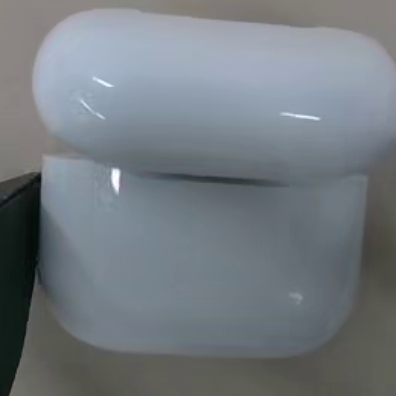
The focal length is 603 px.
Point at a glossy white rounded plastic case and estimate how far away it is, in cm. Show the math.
Position in the image: (215, 203)
Endpoints: (193, 355), (225, 21)
Span in pixels = √((225 − 193)² + (355 − 21)²) = 336 px
Physical span ≈ 4.8 cm
Depth = focal length × physical span ÷ span in pixels = 603 × 4.8 ÷ 336 = 8.6 cm
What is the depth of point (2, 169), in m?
0.096
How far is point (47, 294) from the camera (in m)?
0.091
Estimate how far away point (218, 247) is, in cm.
8.7
